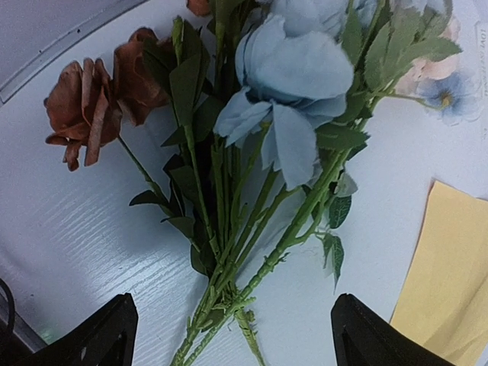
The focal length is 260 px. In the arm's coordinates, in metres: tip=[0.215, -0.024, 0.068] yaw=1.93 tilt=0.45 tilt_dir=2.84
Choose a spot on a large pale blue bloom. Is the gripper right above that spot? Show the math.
Large pale blue bloom: pixel (295, 79)
Going straight down, the gripper lands at: (211, 260)
Offset right in the picture ≈ 0.021 m
Offset up in the picture ≈ 0.088 m
Picture right, in the arm's axes = (cos(yaw), sin(yaw)) = (cos(1.93), sin(1.93)) = (-0.352, 0.936)
Picture up, in the arm's axes = (-sin(yaw), cos(yaw)) = (-0.936, -0.352)
Move = offset right * picture right + offset up * picture up = 0.021 * (-0.352, 0.936) + 0.088 * (-0.936, -0.352) = (-0.090, -0.011) m
Target = tip + move = (0.215, -0.024) + (-0.090, -0.011) = (0.125, -0.035) m
Length of the move = sqrt((-0.090)^2 + (-0.011)^2) = 0.091 m
Lined up (within 0.02 m)? 0.091 >= 0.02, so no
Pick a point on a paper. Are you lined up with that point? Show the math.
Paper: pixel (441, 312)
Going straight down, the gripper lands at: (211, 260)
Offset right in the picture ≈ 0.308 m
Offset up in the picture ≈ -0.146 m
Picture right, in the arm's axes = (cos(yaw), sin(yaw)) = (cos(1.93), sin(1.93)) = (-0.352, 0.936)
Picture up, in the arm's axes = (-sin(yaw), cos(yaw)) = (-0.936, -0.352)
Move = offset right * picture right + offset up * picture up = 0.308 * (-0.352, 0.936) + (-0.146) * (-0.936, -0.352) = (0.028, 0.340) m
Target = tip + move = (0.215, -0.024) + (0.028, 0.340) = (0.243, 0.316) m
Length of the move = sqrt(0.028^2 + 0.340^2) = 0.341 m
Lined up (within 0.02 m)? 0.341 >= 0.02, so no
